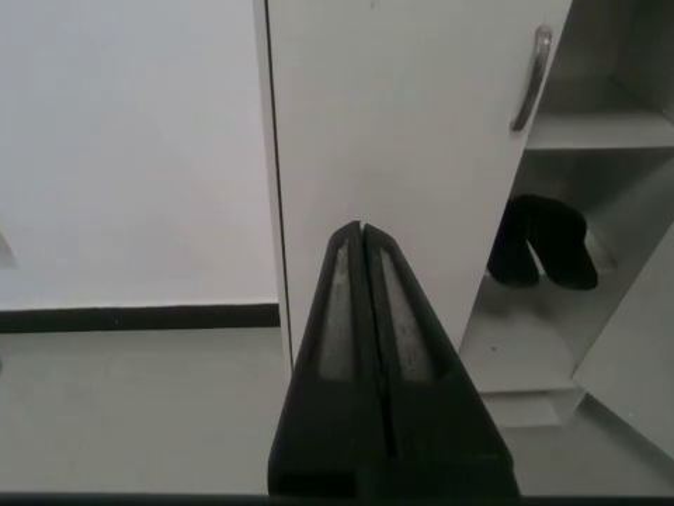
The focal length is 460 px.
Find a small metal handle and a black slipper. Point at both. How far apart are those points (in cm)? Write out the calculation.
Small metal handle: pixel (542, 34), depth ≈ 35.0 cm
Black slipper: pixel (558, 225), depth ≈ 65.8 cm
Gap across the image ≈ 21.0 cm
Depth gap = 65.8 − 35.0 = 30.8 cm
Total distance = √(gap across the image² + depth gap²) = √(21.0² + 30.8²) = 37.3 cm
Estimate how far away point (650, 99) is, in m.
0.56
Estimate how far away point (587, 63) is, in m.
0.63
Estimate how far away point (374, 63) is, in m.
0.36
